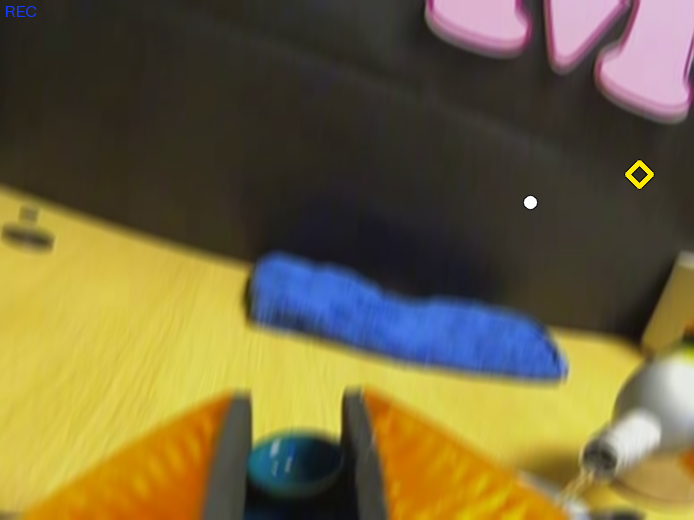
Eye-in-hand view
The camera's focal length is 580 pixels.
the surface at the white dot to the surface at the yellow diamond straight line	6.6 inches.
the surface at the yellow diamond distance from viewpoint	27.8 inches.
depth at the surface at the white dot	27.8 inches.
